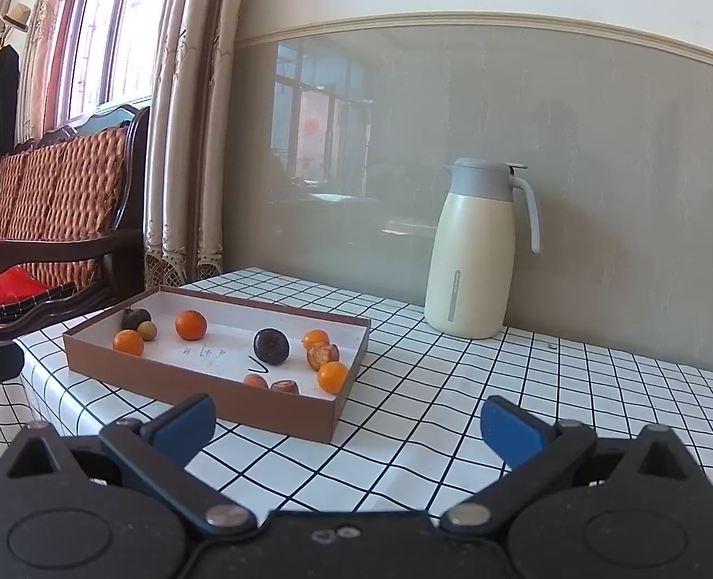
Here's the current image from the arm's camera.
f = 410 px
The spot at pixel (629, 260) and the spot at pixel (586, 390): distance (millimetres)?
272 millimeters.
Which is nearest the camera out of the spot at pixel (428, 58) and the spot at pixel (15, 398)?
The spot at pixel (15, 398).
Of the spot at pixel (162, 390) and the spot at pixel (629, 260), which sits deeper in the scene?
The spot at pixel (629, 260).
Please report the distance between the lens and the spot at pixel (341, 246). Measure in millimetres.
843 millimeters.
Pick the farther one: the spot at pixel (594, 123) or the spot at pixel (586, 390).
The spot at pixel (594, 123).
